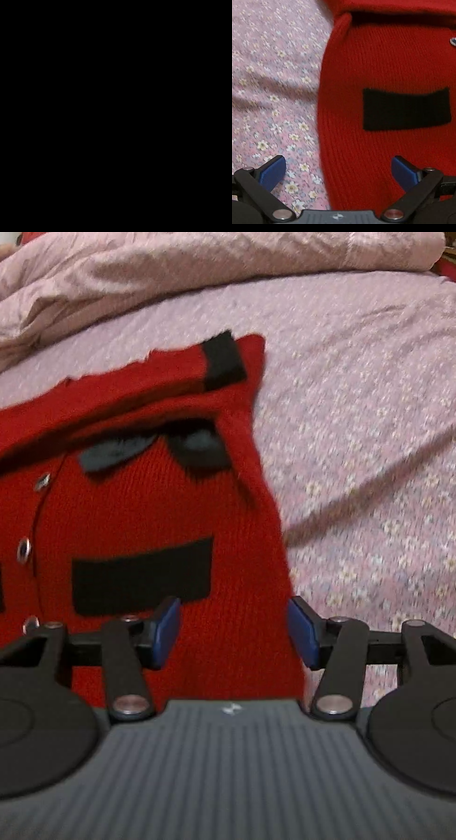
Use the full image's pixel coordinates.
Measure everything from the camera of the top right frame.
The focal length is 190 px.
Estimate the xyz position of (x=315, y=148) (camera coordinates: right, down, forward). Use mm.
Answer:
(-28, 36, 184)

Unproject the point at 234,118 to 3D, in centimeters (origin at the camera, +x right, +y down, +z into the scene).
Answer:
(-12.5, 0.7, 19.1)

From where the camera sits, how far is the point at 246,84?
20.2cm

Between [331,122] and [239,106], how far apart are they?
0.108 m

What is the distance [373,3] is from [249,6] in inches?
9.33

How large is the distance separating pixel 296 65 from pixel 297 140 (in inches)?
3.68

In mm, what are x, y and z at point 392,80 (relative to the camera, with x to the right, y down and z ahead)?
(57, -37, 216)

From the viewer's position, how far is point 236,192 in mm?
83

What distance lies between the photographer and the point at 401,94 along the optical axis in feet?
0.700

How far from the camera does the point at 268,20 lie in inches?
10.28

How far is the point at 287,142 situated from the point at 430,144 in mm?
159

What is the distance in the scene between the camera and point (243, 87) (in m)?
0.200

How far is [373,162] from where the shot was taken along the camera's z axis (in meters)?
0.186

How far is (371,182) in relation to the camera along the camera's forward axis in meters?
0.175

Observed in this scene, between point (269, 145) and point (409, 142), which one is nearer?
point (269, 145)

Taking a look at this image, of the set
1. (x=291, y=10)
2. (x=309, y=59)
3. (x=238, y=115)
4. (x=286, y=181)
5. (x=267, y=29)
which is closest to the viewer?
(x=286, y=181)

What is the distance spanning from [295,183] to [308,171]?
0.67 inches

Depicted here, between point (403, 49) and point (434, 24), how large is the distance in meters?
0.101

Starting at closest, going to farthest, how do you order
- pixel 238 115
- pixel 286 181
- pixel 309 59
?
1. pixel 286 181
2. pixel 238 115
3. pixel 309 59

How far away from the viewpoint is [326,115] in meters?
0.198

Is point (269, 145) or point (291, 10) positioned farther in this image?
point (291, 10)

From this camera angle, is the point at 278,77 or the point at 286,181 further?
the point at 278,77

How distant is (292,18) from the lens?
26.7 centimetres
